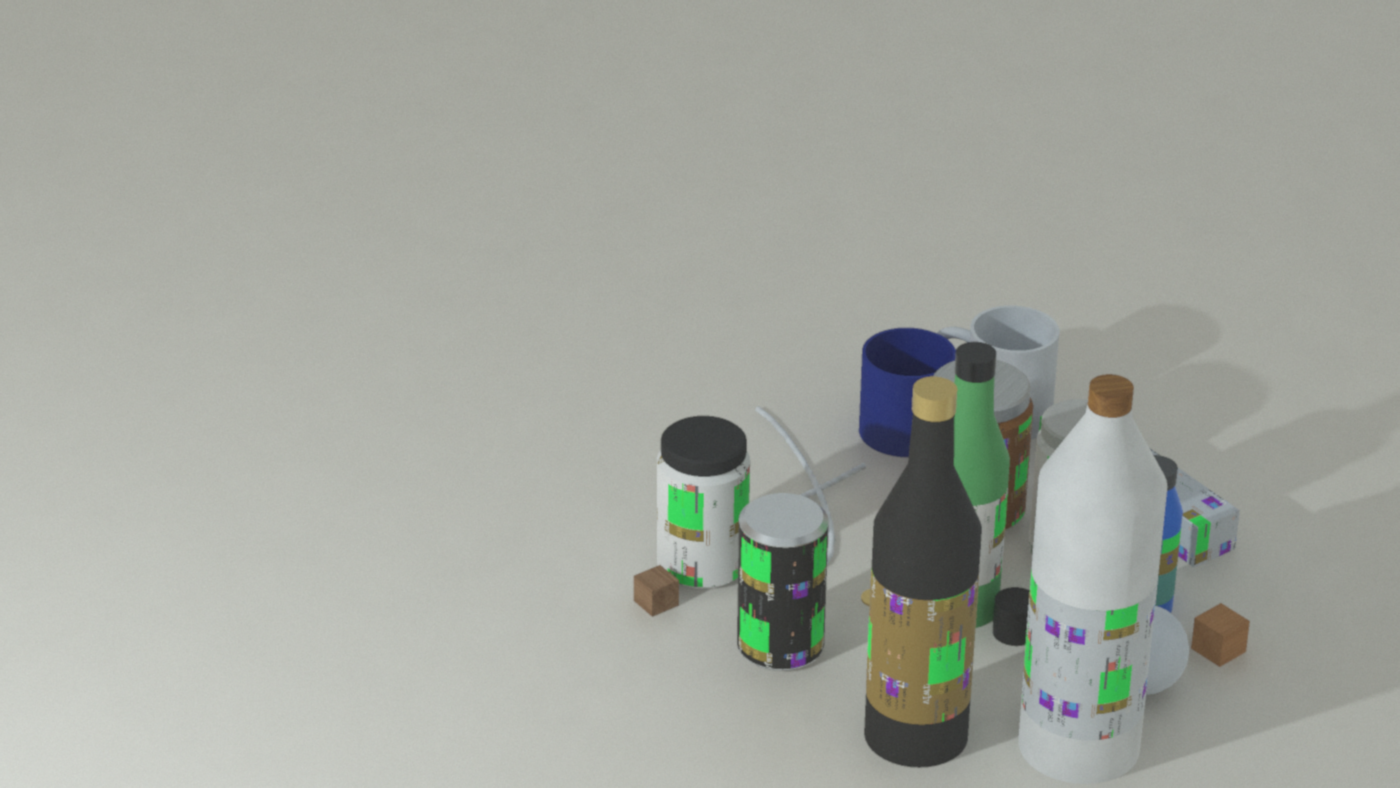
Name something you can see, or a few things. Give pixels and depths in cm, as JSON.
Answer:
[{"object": "bottle", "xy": [1092, 594], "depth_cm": 225.8}, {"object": "cube", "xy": [1220, 634], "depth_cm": 245.1}]

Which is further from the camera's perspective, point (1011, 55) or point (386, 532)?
point (1011, 55)

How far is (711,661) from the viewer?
2466 mm

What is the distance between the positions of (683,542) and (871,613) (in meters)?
0.24

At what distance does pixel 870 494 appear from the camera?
104.37 inches

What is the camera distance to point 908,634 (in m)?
2.30

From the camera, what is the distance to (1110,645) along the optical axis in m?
2.28

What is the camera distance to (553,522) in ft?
8.58

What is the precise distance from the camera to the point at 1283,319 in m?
2.88

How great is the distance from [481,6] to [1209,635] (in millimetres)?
1245

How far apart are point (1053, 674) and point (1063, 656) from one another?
20 millimetres

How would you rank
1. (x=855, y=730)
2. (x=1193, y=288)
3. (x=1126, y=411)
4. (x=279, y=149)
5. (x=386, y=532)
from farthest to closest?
1. (x=279, y=149)
2. (x=1193, y=288)
3. (x=386, y=532)
4. (x=855, y=730)
5. (x=1126, y=411)

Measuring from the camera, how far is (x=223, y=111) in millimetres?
3186

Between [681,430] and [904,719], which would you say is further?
[681,430]

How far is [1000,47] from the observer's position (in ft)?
10.87

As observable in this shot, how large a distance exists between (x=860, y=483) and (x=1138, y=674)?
0.41m

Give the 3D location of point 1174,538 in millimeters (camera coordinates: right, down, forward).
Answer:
(358, 109, 2475)

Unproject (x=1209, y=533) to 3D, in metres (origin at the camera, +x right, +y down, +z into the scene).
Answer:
(0.397, 0.109, 2.560)
